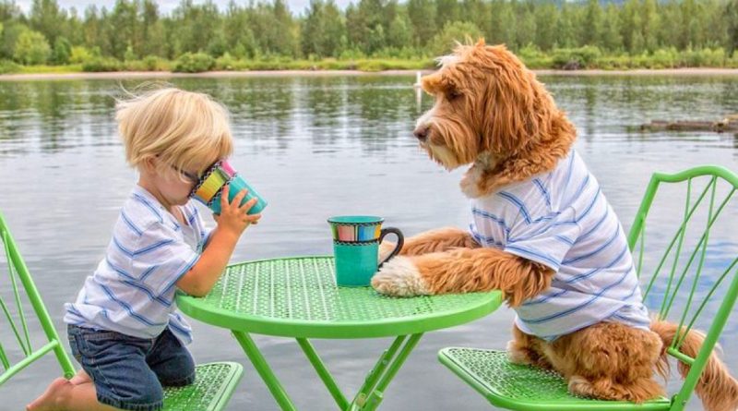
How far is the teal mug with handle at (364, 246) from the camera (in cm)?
273.8
